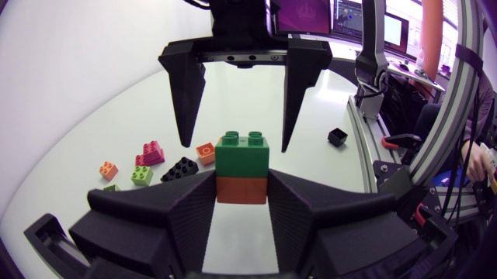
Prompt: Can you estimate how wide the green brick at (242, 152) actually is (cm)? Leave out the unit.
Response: 3.2

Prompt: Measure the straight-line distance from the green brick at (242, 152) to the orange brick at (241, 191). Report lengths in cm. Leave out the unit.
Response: 2.6

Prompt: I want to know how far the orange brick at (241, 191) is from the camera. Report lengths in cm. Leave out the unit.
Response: 10.6

